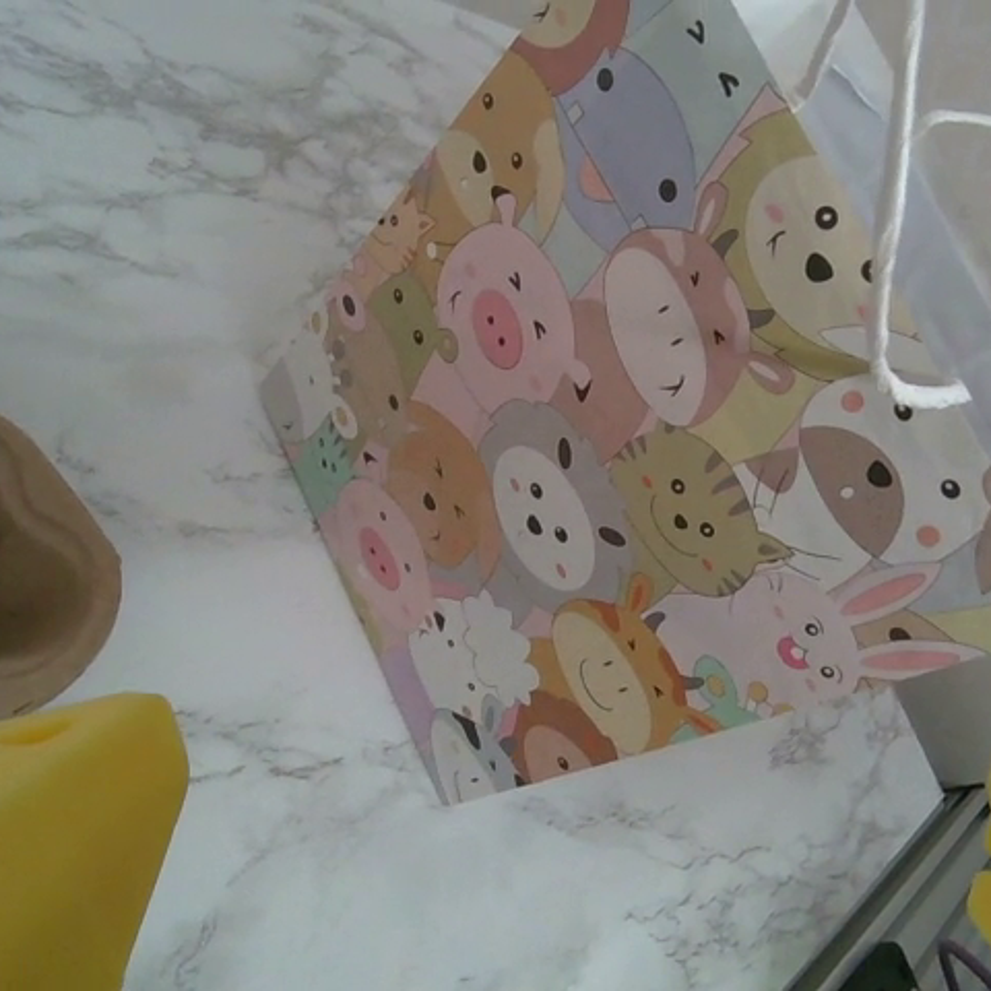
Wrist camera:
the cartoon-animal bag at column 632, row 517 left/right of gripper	right
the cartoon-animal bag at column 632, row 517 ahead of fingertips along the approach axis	141mm
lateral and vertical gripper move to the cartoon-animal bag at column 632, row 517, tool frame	12mm right, 54mm down
